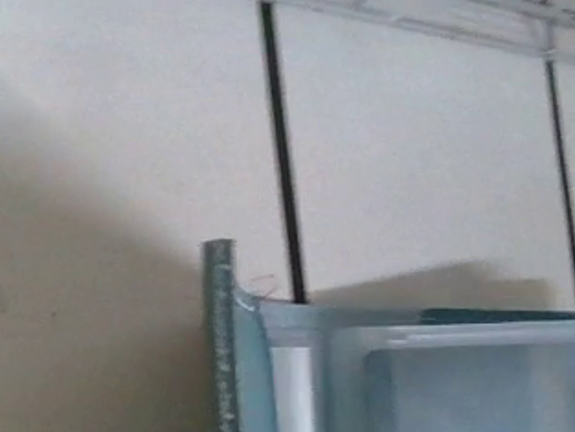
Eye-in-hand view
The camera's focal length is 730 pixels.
how far away is pixel <333, 173> from the camera in this shot
Report lengths in millimeters.
=> Approximately 153 millimeters.
How far does pixel <13, 243> sit from pixel <24, 385> (millimeters)?
=> 22 millimeters
Checking: how far is pixel <24, 385> from my camera right now (millimeters)?
=> The camera is 104 millimeters from pixel <24, 385>.
What's the distance between pixel <162, 54> and pixel <553, 232> (millimeters)?
=> The distance is about 121 millimeters.
Is pixel <162, 54> in front of pixel <13, 243>, as seen from the camera? Yes or no?
=> no
Given 70 millimeters, is pixel <276, 385> nearer the camera than that? Yes or no?
=> no
the depth at pixel <553, 232> (millimeters)?
=> Depth: 202 millimeters.
Say the depth of pixel <469, 94>. Report lengths in millimeters.
=> Its depth is about 188 millimeters.
